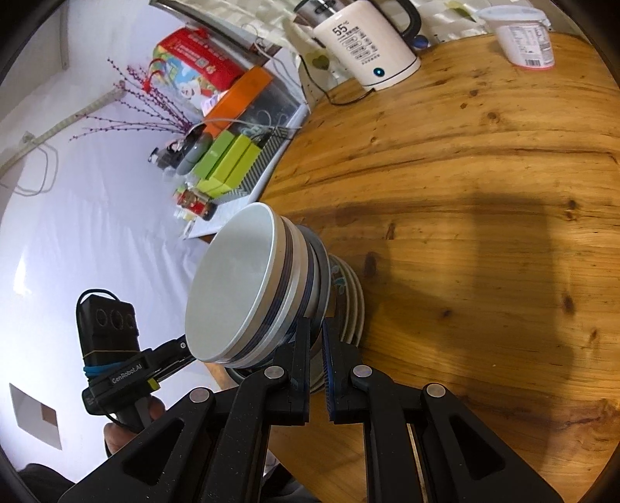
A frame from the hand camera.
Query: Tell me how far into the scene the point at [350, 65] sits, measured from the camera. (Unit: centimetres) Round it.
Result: ~34 centimetres
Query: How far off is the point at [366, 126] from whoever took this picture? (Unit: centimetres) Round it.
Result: ~33 centimetres
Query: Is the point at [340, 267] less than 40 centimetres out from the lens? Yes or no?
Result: yes
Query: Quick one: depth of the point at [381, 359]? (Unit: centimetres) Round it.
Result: ~17 centimetres
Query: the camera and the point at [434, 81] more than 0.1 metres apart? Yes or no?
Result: yes
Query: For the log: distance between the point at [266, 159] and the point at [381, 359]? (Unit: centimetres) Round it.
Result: ~57 centimetres
